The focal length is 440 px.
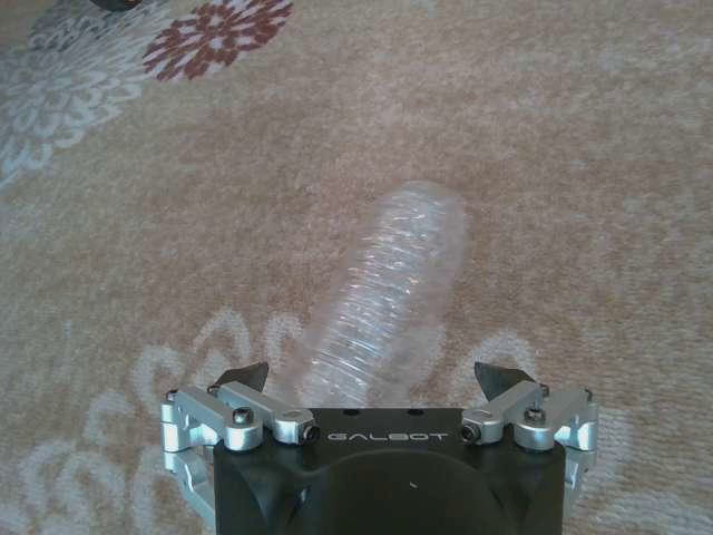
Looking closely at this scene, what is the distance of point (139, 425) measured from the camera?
0.277m

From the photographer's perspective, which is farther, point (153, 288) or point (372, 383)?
point (153, 288)

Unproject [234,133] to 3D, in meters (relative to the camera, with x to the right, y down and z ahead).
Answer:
(-0.113, -0.134, 0.424)

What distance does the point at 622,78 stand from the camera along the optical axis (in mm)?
324

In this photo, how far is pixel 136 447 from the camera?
0.884 ft

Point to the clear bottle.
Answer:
(390, 297)

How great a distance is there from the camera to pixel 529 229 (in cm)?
27.8

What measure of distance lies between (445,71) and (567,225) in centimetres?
19.5

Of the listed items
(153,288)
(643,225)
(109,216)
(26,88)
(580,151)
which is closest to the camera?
(643,225)

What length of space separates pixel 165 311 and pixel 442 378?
8.14 inches

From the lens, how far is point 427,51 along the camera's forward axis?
410 mm

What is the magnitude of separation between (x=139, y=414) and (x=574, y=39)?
442 mm

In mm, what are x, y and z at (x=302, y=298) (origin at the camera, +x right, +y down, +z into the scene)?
(-33, 19, 298)

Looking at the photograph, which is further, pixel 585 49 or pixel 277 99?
pixel 277 99

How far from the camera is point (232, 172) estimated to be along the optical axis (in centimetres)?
39.1

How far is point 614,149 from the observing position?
292 mm

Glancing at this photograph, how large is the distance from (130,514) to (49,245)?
0.901ft

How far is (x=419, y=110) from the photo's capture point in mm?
369
